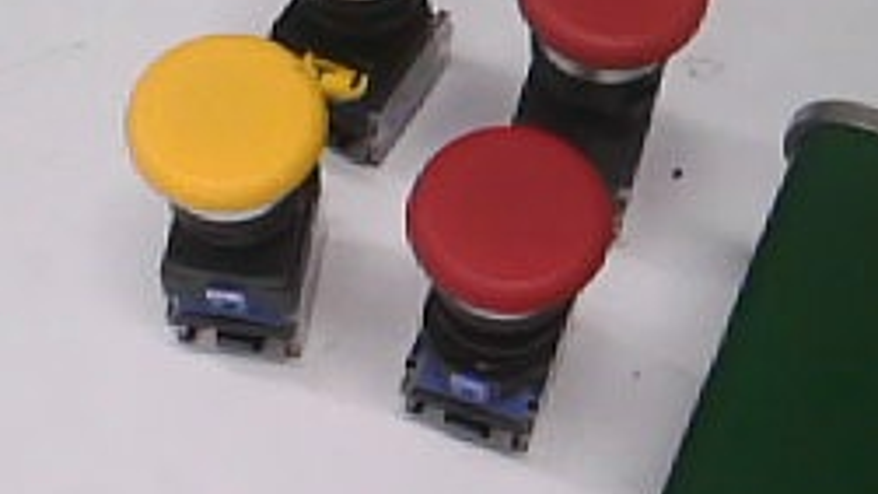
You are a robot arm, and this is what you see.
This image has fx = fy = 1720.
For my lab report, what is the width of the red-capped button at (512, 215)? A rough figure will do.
4 cm

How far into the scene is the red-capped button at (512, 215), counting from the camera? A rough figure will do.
32 cm

